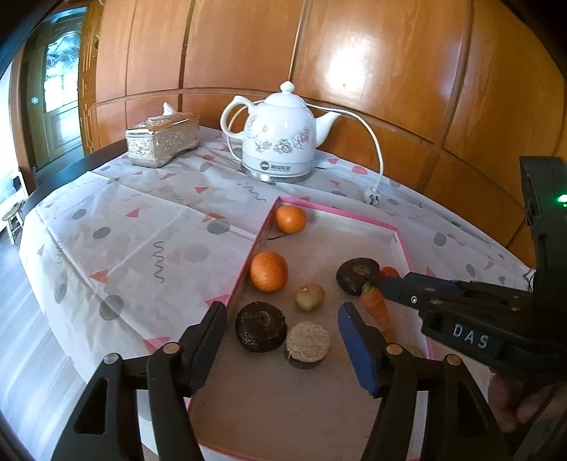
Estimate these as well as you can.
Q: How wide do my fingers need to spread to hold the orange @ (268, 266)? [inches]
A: 1.4 inches.
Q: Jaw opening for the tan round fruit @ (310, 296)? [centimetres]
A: 2.9 centimetres.
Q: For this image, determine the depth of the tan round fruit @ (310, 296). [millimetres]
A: 193 millimetres.
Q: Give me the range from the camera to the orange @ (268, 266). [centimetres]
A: 19.5 centimetres.
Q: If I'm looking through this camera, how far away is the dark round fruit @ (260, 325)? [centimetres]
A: 16.3 centimetres.
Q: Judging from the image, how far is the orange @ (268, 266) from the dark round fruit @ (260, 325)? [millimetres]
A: 55 millimetres.
